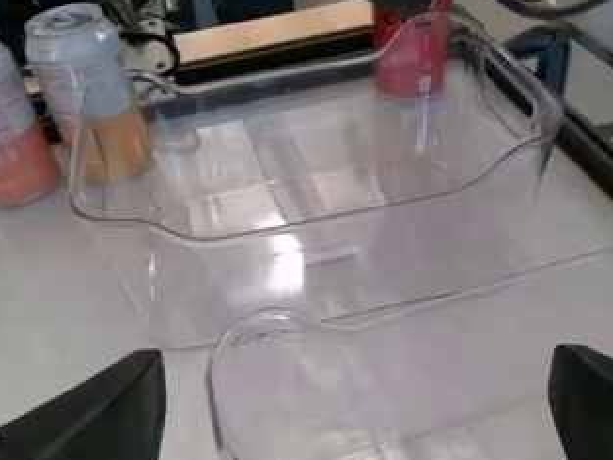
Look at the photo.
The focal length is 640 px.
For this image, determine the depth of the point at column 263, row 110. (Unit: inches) That's 23.2 inches.
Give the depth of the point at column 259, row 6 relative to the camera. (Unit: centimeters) Close to 229.2 centimeters.
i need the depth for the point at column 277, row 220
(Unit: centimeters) It's roughly 46.4 centimeters from the lens.
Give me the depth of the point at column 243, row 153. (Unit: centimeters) The depth is 53.6 centimeters.
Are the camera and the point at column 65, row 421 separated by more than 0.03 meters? yes
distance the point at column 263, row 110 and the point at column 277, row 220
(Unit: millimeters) It's about 161 millimeters.
